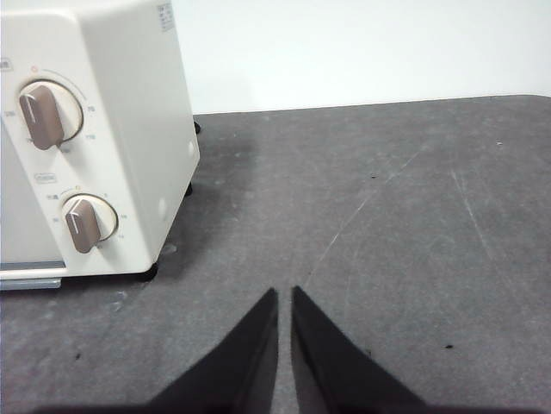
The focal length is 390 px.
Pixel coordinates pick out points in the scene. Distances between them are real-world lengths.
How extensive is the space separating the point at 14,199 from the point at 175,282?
129 millimetres

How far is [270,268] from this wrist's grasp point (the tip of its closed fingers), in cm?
21.3

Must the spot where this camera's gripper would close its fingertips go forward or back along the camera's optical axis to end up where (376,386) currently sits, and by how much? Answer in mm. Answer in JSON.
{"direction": "back", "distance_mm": 54}

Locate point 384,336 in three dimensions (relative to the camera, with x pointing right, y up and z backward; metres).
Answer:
(0.070, -0.090, -0.267)

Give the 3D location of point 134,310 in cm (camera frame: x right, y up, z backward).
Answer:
(-11.3, -8.0, -29.9)

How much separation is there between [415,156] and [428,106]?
0.23 m

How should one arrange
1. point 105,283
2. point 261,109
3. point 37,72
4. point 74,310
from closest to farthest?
point 37,72, point 74,310, point 105,283, point 261,109

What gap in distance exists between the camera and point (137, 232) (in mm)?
275

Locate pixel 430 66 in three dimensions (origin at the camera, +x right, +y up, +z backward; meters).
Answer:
(0.261, 0.244, -0.686)

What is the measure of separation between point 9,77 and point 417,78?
0.64 meters

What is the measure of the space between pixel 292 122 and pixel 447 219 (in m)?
0.34

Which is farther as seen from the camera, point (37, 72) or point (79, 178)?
point (79, 178)

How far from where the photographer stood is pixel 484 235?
360 millimetres

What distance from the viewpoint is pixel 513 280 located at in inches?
12.09

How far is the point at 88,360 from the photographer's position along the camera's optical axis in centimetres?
26.2

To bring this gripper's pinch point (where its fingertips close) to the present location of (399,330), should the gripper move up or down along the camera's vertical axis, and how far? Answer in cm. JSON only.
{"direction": "down", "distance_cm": 5.7}

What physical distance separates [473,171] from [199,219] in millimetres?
329

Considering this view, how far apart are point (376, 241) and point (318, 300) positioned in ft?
0.31

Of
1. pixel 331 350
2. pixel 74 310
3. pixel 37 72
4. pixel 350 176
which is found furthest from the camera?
pixel 350 176

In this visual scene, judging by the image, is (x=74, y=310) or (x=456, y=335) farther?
(x=74, y=310)

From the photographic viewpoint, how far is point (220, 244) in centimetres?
36.7

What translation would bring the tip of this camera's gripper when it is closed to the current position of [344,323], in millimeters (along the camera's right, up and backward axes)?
(44, -54, -156)

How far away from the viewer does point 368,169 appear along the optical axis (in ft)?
1.61

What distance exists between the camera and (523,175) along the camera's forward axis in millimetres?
455

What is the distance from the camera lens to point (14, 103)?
8.89 inches

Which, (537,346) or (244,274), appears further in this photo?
(244,274)

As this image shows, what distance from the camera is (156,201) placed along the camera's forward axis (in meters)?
0.30
